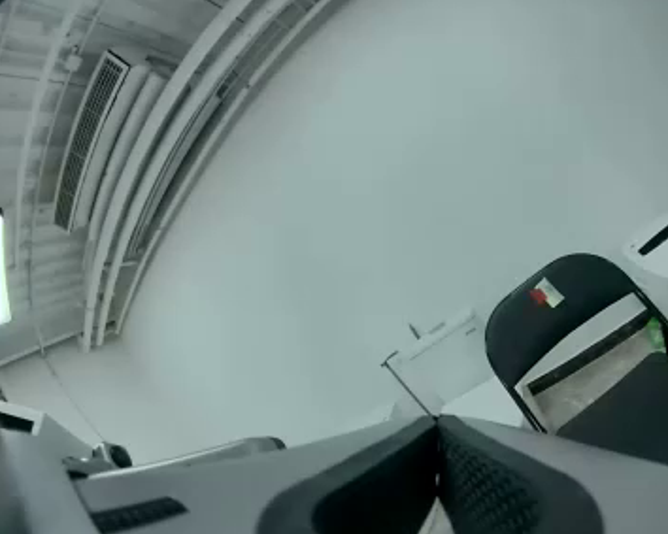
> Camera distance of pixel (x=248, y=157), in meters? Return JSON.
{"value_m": 1.91}
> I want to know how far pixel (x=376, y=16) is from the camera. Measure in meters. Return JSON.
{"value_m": 1.38}
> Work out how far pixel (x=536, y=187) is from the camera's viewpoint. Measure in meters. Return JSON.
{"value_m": 1.15}
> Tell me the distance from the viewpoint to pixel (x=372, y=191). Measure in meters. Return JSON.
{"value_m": 1.55}
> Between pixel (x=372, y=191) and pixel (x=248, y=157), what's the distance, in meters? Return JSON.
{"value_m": 0.92}
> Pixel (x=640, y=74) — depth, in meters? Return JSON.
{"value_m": 0.75}
